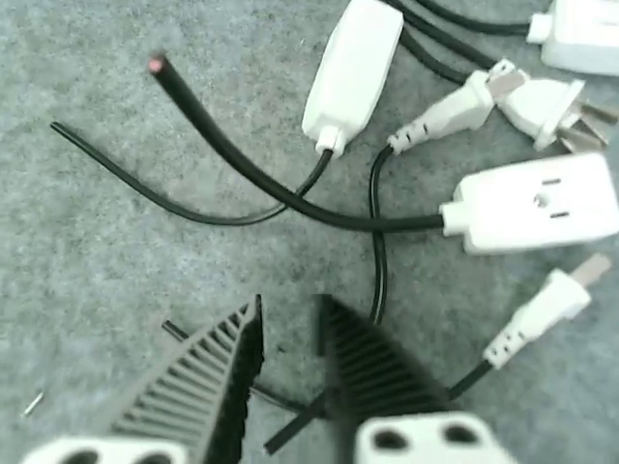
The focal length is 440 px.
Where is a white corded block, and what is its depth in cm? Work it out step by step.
Location: (349, 82)
Edges: (320, 66), (382, 88)
Size in pixels = √((382 - 320)² + (88 - 66)²) = 66 px
Actual size ≈ 2.3 cm
Depth = focal length · actual size / size in pixels = 440 · 2.3 / 66 = 15.3 cm
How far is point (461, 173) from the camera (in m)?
0.175
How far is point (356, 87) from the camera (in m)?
0.150
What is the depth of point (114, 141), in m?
0.173
